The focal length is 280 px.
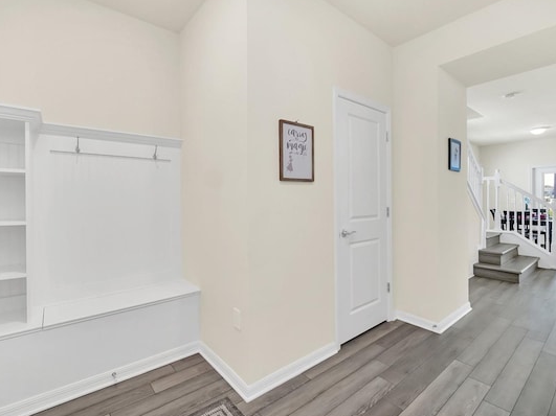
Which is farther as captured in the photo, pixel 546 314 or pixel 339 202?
pixel 546 314

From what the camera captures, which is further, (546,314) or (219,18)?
(546,314)

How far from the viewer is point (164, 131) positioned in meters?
2.45

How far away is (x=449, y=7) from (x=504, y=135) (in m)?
6.33

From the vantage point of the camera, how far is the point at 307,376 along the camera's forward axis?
77.9 inches

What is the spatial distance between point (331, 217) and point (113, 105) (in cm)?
197

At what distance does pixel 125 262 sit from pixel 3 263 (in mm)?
758

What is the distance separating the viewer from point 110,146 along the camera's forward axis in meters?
2.16

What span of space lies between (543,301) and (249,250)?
3779 millimetres

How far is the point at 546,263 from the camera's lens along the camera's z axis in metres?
5.13

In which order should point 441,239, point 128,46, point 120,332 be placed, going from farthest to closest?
point 441,239, point 128,46, point 120,332

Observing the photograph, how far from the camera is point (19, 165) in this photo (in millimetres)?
1820

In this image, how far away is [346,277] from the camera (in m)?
2.42

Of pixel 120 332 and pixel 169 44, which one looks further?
pixel 169 44

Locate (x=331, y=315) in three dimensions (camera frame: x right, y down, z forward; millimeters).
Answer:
(413, 854, 2273)

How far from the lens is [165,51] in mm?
2471

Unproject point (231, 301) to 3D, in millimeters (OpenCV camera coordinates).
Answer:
(-324, 645, 1910)

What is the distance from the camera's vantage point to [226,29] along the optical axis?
1925mm

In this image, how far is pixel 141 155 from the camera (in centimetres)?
231

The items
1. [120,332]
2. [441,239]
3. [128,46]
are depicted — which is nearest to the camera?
[120,332]

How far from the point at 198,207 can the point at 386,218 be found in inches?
72.2

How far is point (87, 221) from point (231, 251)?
1180 mm

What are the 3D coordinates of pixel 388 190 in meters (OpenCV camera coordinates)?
(1.09, -0.17, 2.91)
